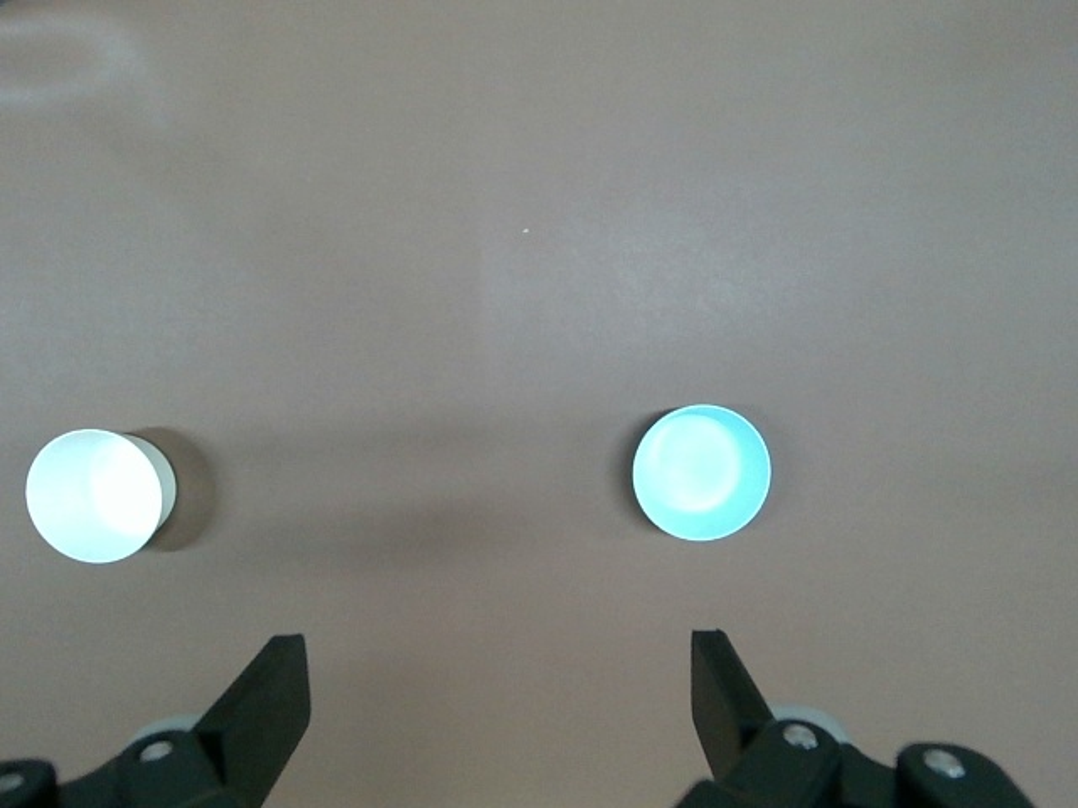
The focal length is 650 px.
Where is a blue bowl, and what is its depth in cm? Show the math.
Position in the image: (703, 473)
Edges: (670, 535), (732, 411)
Span in pixels = sqrt((732 - 670)**2 + (535 - 411)**2) = 139 px
True span ~ 12.3 cm
Distance from the camera = focal length * true span / span in pixels = 650 * 12.3 / 139 = 57.5 cm
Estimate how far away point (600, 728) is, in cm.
62.4
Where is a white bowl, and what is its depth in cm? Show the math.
Position in the image: (100, 495)
Edges: (101, 430), (101, 563)
Span in pixels = 563 - 430 = 133 px
True span ~ 11.6 cm
Distance from the camera = focal length * true span / span in pixels = 650 * 11.6 / 133 = 56.7 cm
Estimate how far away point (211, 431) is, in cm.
60.6
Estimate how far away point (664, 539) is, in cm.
61.0
